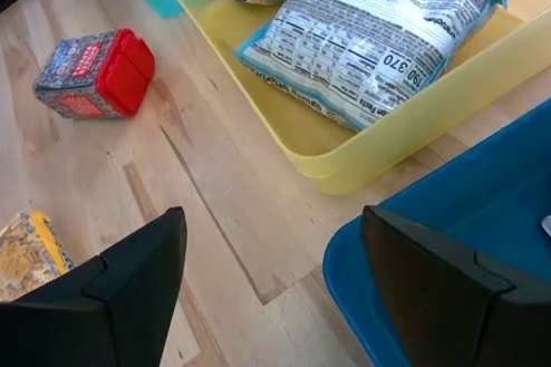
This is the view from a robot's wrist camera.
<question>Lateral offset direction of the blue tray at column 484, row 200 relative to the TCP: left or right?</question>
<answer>right</answer>
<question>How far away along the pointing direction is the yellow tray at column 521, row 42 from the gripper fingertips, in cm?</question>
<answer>7.6cm</answer>
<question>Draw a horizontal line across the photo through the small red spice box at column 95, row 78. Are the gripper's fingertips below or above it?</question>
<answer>below</answer>
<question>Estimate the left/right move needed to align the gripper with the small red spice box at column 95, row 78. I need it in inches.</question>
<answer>left by 5.1in</answer>
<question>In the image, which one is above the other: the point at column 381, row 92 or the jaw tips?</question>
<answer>the point at column 381, row 92</answer>
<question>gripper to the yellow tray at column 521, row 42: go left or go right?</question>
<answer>right</answer>
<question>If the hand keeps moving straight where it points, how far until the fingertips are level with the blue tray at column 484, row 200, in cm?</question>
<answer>6.5cm</answer>
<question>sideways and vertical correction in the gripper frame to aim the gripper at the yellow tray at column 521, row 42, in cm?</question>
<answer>right by 11.4cm and up by 5.0cm</answer>
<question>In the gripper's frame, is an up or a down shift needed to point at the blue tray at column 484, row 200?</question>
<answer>down</answer>
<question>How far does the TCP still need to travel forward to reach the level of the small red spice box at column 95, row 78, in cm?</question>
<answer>19.2cm</answer>
